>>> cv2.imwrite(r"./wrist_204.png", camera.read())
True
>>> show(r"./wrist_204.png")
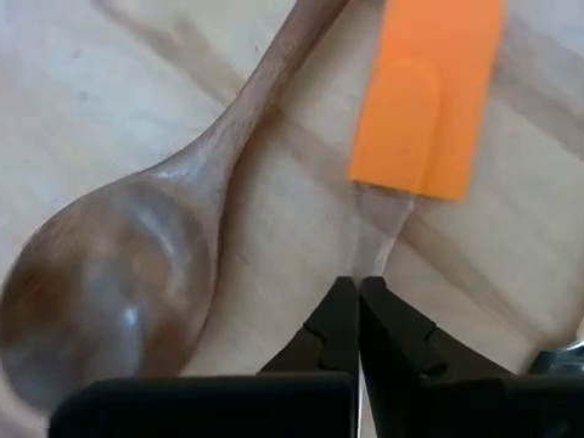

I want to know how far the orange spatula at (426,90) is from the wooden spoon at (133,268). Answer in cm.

Roughly 8.7 centimeters.

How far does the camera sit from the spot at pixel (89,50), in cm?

12.2 centimeters or so.

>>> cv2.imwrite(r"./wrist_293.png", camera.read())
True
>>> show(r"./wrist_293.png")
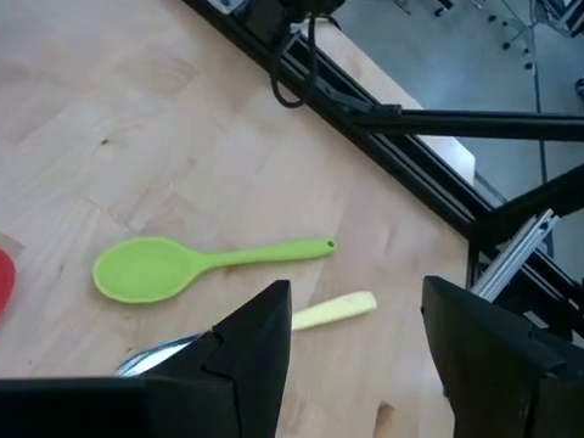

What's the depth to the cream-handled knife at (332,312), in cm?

The camera is 32.5 centimeters from the cream-handled knife at (332,312).

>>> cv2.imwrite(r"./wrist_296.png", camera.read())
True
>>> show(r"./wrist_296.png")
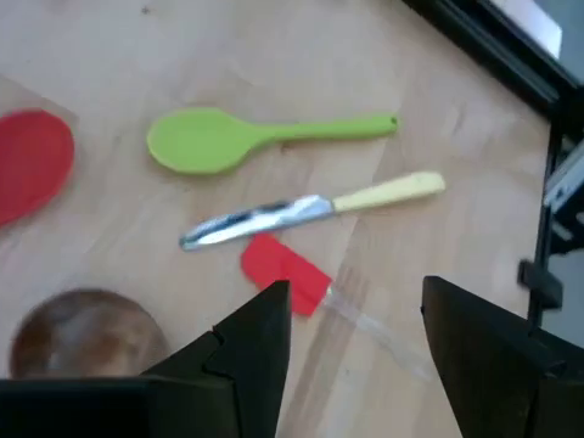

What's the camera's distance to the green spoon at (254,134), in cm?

I'd say 26.3 centimeters.

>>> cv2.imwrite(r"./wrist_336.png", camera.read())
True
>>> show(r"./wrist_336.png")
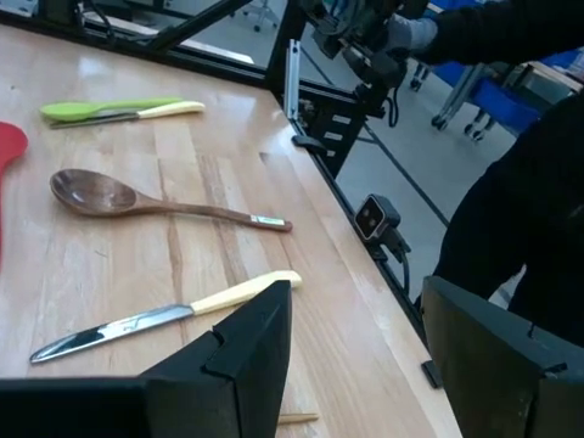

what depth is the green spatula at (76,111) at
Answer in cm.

Depth: 45.8 centimeters.

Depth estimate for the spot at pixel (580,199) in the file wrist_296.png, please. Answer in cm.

The depth is 49.1 centimeters.

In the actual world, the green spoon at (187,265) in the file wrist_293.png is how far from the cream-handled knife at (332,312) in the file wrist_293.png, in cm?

About 12.5 centimeters, straight-line.

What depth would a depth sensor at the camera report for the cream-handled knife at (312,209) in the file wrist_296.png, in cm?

It's 27.5 centimeters away.

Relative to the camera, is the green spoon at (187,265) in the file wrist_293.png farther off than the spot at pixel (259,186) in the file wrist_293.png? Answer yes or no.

no

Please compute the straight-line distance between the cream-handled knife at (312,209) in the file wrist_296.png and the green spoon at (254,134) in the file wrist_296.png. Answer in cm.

6.5 centimeters

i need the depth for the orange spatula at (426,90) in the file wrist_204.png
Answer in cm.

Estimated at 9.6 centimeters.

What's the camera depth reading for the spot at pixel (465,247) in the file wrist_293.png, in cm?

The depth is 48.3 centimeters.

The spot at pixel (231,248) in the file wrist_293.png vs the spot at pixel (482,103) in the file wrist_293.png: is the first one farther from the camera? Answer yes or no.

no

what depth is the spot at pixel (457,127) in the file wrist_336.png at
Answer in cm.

Around 428.1 centimeters.

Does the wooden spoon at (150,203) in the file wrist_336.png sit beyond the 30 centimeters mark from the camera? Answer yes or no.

yes

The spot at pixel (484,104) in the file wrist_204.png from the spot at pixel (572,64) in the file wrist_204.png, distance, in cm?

The distance is about 2.3 centimeters.

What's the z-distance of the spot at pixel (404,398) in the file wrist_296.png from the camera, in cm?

Estimated at 26.2 centimeters.

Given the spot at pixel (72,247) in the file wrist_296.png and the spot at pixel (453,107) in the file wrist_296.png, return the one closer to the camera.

That's the spot at pixel (72,247) in the file wrist_296.png.

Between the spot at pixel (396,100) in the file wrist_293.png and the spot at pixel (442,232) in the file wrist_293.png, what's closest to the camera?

Closer: the spot at pixel (442,232) in the file wrist_293.png

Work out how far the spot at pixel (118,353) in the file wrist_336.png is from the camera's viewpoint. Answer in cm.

27.6 centimeters.

